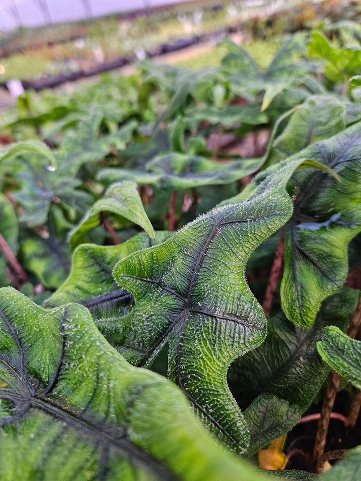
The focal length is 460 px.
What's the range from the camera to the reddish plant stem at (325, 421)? Maybe 22.5 centimetres.
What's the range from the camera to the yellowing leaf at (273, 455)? Maybe 23.0 centimetres.
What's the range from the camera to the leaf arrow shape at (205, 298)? Maybe 20.5 centimetres.
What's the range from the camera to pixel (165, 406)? Maybe 14.9 centimetres.
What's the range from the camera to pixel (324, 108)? Maybe 28.4 centimetres.
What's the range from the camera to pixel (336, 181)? Maybe 23.5 centimetres.
